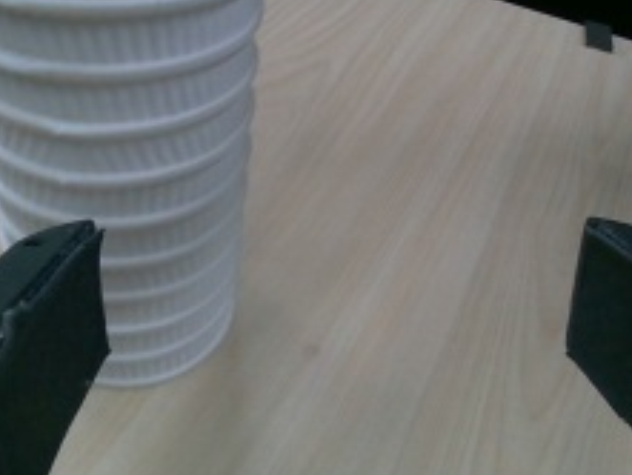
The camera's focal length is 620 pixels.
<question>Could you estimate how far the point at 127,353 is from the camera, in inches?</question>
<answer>approximately 7.8 inches</answer>
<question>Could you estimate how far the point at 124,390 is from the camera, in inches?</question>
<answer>approximately 8.3 inches</answer>
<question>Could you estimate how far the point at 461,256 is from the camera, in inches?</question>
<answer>approximately 11.3 inches</answer>
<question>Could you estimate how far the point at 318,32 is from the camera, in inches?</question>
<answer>approximately 16.6 inches</answer>
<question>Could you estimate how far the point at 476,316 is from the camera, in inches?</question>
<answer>approximately 10.3 inches</answer>
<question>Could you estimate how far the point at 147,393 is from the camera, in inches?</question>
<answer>approximately 8.3 inches</answer>
